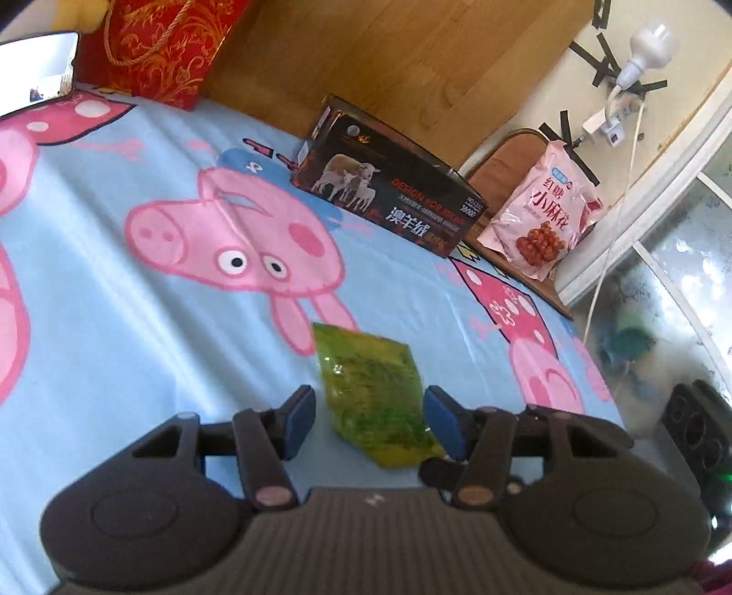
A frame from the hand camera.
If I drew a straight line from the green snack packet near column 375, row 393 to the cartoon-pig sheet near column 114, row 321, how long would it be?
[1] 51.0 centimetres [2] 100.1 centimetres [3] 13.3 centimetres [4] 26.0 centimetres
3

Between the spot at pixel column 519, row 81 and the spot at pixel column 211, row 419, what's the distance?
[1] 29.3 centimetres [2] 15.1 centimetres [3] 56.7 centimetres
3

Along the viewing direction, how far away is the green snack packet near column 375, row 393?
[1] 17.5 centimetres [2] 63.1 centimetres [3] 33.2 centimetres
1

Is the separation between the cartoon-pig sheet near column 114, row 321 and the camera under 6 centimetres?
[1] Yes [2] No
2

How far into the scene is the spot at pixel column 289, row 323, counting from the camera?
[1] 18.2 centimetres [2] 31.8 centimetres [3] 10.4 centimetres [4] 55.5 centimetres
1

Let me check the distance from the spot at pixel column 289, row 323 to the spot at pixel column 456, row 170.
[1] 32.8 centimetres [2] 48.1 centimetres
2

